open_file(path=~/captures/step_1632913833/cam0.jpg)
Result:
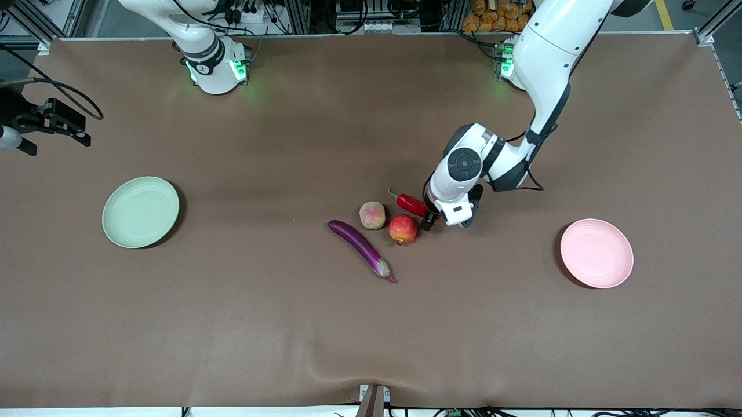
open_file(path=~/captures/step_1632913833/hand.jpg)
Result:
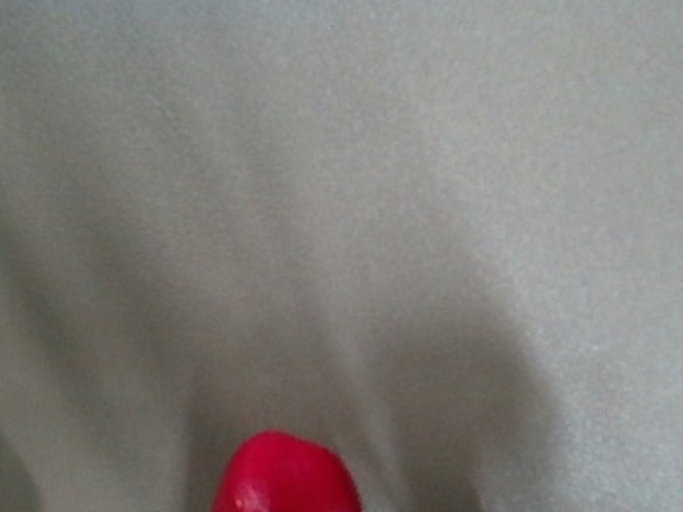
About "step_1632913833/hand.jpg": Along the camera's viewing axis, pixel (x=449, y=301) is 14.4 cm out.
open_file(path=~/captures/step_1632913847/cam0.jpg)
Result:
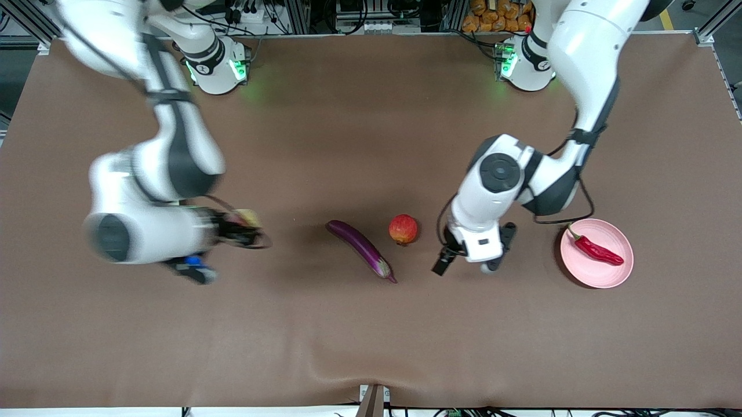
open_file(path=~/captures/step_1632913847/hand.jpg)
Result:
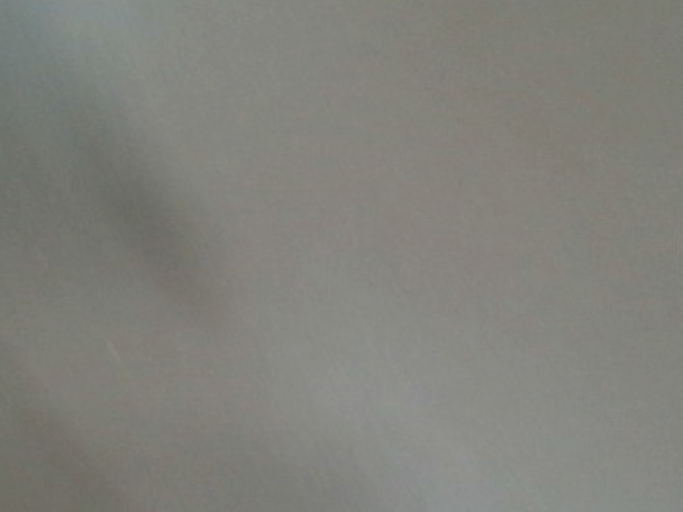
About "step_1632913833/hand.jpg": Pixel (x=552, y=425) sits 14.7 cm from the camera.
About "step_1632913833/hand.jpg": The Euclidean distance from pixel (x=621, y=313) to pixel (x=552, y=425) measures 2.5 cm.
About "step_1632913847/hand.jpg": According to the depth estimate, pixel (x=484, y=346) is 31.8 cm from the camera.
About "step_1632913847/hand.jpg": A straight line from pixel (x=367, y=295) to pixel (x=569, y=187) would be 9.8 cm long.
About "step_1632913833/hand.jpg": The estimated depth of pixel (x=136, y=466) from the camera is 14.9 cm.
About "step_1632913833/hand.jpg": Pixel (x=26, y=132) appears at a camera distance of 14.1 cm.
